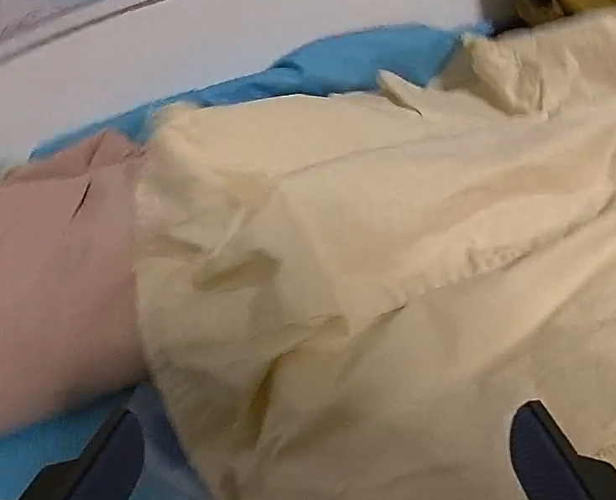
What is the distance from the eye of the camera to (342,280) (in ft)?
0.70

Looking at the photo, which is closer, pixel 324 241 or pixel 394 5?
pixel 324 241

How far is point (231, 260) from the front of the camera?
216 millimetres

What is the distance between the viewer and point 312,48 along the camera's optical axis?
43.6 cm

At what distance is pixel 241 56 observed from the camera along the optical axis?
17.01 inches

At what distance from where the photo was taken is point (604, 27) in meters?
0.34

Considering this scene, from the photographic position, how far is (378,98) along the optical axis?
41.0 centimetres

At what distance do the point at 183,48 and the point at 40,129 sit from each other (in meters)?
0.15

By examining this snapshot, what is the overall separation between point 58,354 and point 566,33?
0.42 metres

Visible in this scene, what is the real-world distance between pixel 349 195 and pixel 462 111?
20.4 cm

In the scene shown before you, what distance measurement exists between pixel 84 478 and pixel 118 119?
0.41m

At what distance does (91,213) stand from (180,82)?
0.17 meters

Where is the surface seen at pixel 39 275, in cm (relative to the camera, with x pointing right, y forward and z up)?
(-16.2, 28.2, -1.4)

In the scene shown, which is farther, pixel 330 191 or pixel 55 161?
pixel 55 161

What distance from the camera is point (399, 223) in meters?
0.23

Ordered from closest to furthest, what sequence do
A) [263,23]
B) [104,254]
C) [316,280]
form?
[316,280]
[104,254]
[263,23]

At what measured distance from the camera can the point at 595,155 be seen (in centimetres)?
25.5

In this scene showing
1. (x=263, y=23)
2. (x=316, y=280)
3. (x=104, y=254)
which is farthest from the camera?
(x=263, y=23)

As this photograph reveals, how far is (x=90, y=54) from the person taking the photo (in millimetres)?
398

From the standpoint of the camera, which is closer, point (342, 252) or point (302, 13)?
point (342, 252)

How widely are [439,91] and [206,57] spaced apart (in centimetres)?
21.0

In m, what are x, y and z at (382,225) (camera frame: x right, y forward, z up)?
(0.033, 0.228, 0.011)

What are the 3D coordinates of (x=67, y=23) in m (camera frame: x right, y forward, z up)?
(-0.205, 0.375, 0.193)
